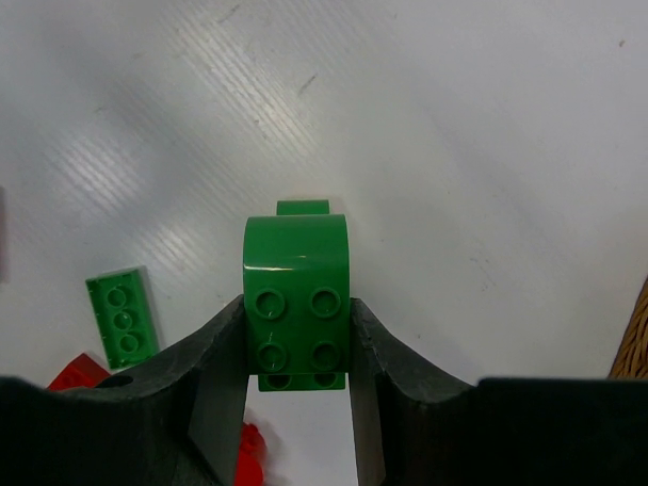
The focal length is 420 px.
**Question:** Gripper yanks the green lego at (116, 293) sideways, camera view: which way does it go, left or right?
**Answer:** Right

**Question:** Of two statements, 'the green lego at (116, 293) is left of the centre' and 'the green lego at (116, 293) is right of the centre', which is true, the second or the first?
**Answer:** The first

